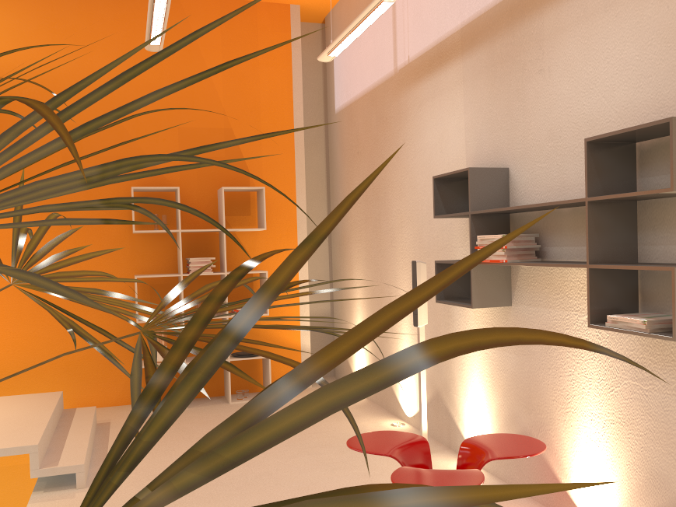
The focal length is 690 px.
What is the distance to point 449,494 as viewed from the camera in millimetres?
608

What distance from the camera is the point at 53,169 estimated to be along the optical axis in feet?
3.64

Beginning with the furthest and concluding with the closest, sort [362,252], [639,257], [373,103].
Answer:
[362,252], [373,103], [639,257]

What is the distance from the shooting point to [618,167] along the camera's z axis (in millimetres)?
2882

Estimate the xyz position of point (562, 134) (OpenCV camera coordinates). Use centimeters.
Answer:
(112, -59, 340)

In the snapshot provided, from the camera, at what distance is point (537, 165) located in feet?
11.9

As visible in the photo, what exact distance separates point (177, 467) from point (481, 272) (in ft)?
10.8

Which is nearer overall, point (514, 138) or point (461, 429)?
point (514, 138)

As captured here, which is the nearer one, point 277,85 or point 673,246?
point 673,246

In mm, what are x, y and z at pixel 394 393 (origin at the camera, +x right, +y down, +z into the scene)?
(474, 1173, 5725)

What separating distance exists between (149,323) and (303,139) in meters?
5.60

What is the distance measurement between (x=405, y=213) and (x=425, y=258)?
506 mm

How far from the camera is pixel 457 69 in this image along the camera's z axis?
14.7 ft

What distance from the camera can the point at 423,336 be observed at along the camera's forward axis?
4.64m

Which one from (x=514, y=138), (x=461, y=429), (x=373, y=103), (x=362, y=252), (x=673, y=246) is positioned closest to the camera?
(x=673, y=246)

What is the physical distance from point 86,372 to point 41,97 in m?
2.51

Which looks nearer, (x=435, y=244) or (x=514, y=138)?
(x=514, y=138)

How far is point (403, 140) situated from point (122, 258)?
289cm

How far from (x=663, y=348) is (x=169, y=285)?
4822 millimetres

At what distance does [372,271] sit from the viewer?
6.17 metres

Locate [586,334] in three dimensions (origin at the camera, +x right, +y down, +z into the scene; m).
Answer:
(1.19, 0.39, 3.26)

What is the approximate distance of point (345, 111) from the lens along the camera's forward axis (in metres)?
6.79

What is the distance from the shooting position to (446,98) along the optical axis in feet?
15.2
